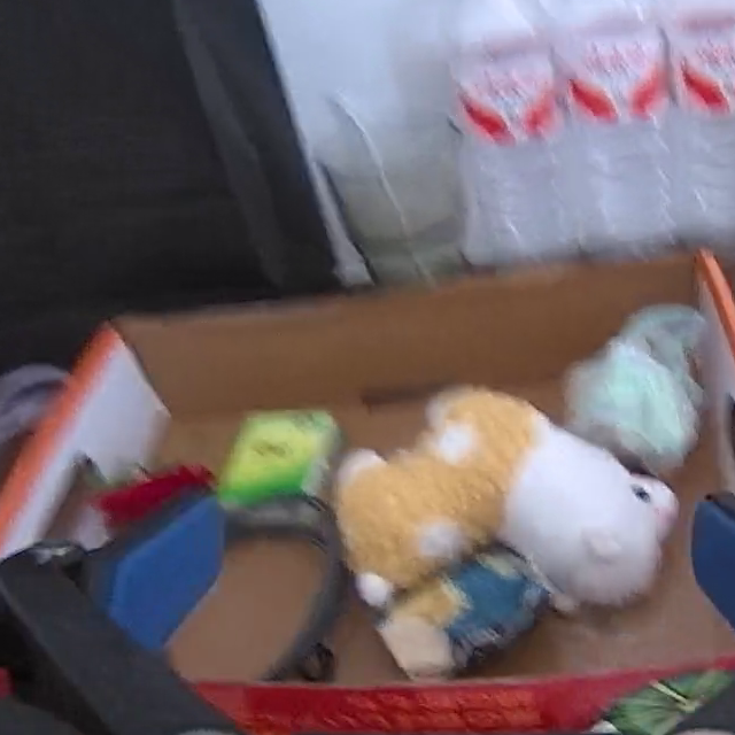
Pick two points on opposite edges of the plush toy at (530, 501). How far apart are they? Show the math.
Physical size ≈ 14.1 cm
Endpoints: (335, 496), (676, 505)
Size in pixels = √((676 - 335)² + (505 - 496)²) = 341 px
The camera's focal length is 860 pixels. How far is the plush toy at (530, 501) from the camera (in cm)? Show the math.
Depth = focal length × physical size / size in pixels = 860 × 14.1 / 341 = 35.6 cm
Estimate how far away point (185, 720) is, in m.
0.060
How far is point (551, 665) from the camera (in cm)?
31.5
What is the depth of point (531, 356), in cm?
44.9
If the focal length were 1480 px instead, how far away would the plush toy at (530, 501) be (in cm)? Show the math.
Depth = focal length × physical size / size in pixels = 1480 × 14.1 / 341 = 61.2 cm
